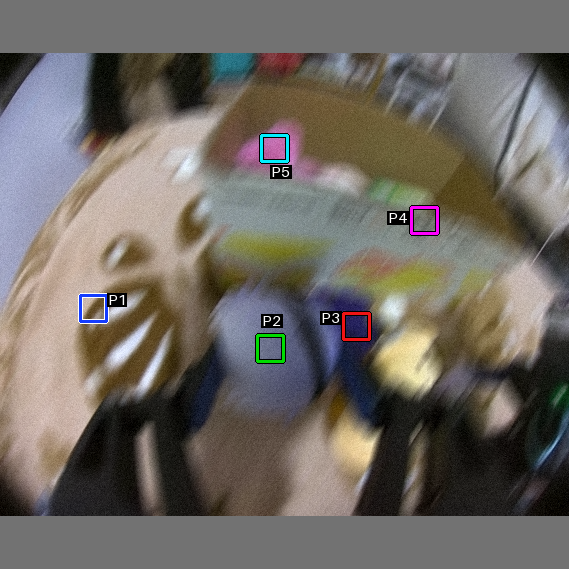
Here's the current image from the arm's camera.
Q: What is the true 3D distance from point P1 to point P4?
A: 24.2cm.
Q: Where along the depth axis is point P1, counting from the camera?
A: 14.0cm.
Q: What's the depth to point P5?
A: 13.3cm.
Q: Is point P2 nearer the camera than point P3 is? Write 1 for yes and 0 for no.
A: 1
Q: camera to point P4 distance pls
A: 7.9cm.
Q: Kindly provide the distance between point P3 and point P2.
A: 4.9cm.
